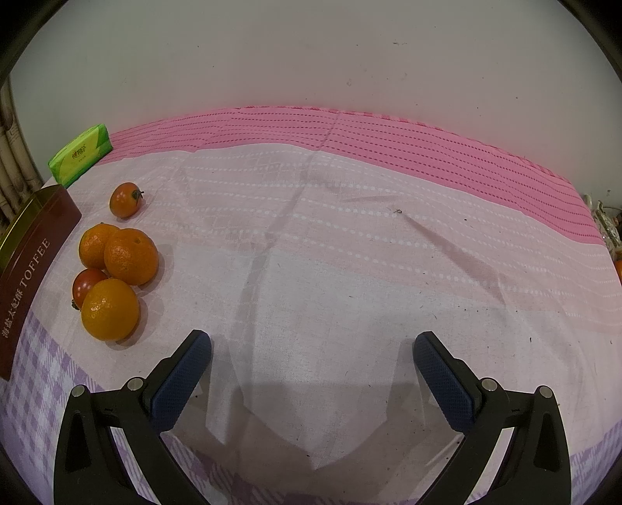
[request] Tell me the distance from the viewpoint to the cloth seen at (350,253). I need it in centimeters.
[reply] 14.1
[request] Roughly how far is the spot at (356,313) from the spot at (214,296) in the actual scene in centimeters?
[reply] 7.8
[request] I'd like the distance from the camera to the spot at (238,324). I need it in centimeters.
[reply] 11.7
